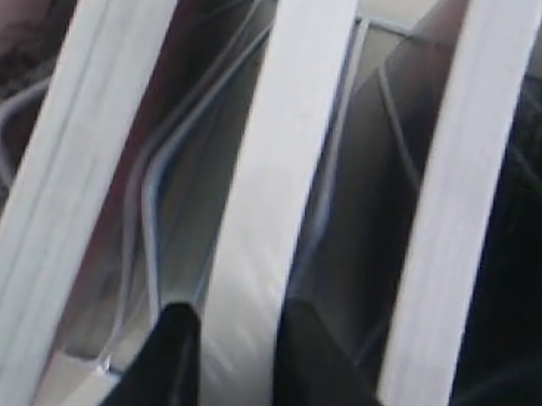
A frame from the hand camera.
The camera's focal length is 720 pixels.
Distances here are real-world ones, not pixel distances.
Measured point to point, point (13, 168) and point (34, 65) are 2.4 centimeters apart.
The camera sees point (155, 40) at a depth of 12.5 centimeters.
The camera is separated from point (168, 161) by 15.9 centimeters.
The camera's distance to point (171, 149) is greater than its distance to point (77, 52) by 3.5 centimeters.
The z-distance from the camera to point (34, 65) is 16.4 centimeters.
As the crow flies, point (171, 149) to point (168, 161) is 0.3 centimeters.
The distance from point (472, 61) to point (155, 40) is 5.4 centimeters.
